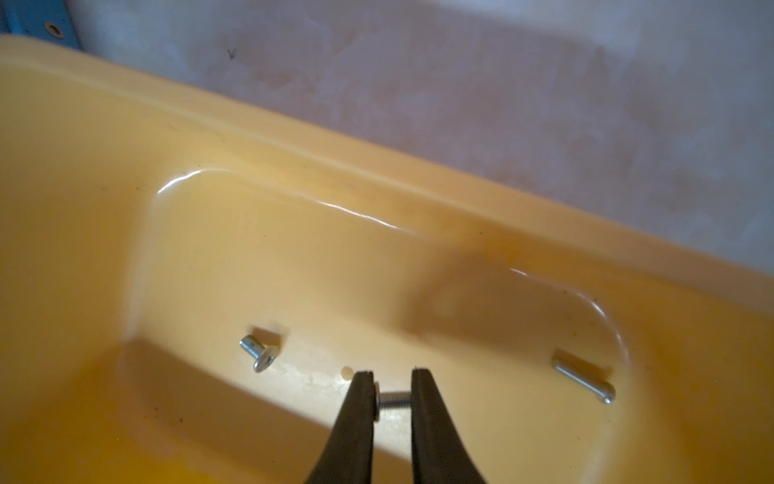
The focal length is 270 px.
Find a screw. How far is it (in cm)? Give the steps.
Pixel: (264, 353)
Edge pixels: (254, 337), (269, 365)
Apparent size = √((269 - 254)² + (365 - 337)²) = 32 px
True size ≈ 1.4 cm
Distance from the camera = focal length × true size / apparent size = 270 × 1.4 / 32 = 11.8 cm
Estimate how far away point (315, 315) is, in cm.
12.5
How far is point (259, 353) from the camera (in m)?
0.128
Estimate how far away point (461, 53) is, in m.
0.112
